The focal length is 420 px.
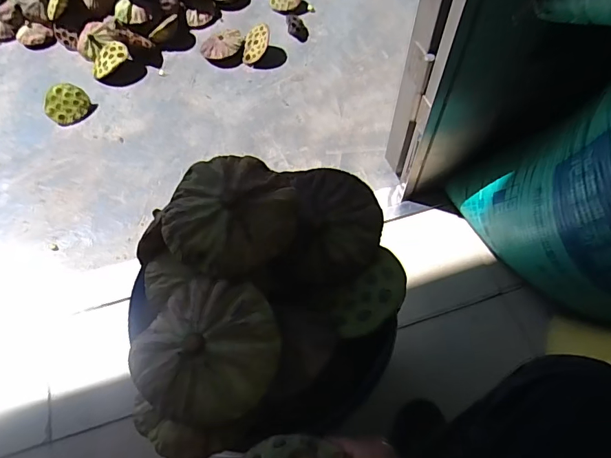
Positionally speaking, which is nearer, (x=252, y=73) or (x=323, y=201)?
(x=323, y=201)

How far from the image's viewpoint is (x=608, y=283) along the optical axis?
54.5cm

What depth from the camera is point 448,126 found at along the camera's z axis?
71.7cm

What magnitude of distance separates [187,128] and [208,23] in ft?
1.35

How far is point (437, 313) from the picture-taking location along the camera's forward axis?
0.80 m

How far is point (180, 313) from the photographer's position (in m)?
0.37

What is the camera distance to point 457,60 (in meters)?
0.60

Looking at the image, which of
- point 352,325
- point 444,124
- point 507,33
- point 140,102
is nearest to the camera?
point 352,325

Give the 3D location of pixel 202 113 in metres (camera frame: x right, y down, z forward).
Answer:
(-0.263, -0.295, 1.084)

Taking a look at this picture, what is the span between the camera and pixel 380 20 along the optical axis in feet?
4.28

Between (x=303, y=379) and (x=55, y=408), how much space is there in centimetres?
53.8

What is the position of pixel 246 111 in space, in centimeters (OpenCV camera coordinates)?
(-15.1, -30.3, 108.8)

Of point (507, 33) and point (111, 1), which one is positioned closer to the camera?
point (507, 33)

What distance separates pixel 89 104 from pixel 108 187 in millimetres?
254

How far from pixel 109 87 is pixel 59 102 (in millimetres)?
136

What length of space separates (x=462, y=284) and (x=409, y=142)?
11.63 inches

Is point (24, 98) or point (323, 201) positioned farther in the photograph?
point (24, 98)

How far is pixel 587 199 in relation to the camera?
1.712ft

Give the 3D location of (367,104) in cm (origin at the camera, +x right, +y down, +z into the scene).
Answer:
(16.1, -32.2, 109.8)

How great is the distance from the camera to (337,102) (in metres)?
1.10

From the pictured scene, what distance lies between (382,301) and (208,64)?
3.284 ft

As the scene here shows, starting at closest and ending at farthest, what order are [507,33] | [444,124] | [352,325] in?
[352,325] → [507,33] → [444,124]

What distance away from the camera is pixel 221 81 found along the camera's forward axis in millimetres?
1151
